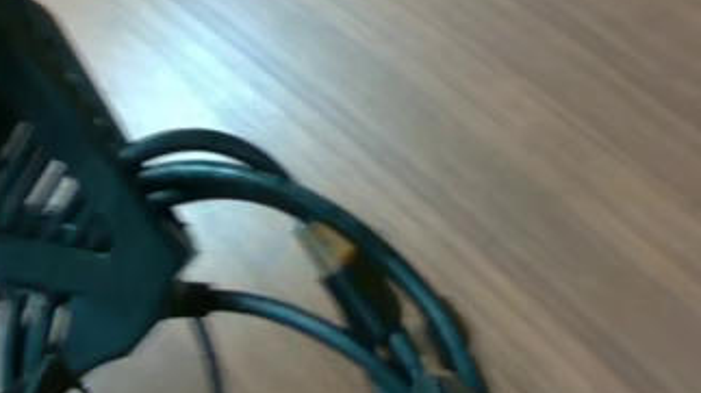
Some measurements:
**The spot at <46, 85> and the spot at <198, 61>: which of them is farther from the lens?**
spot at <198, 61>

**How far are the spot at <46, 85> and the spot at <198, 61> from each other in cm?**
32.3

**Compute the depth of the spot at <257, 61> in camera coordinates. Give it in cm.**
45.1

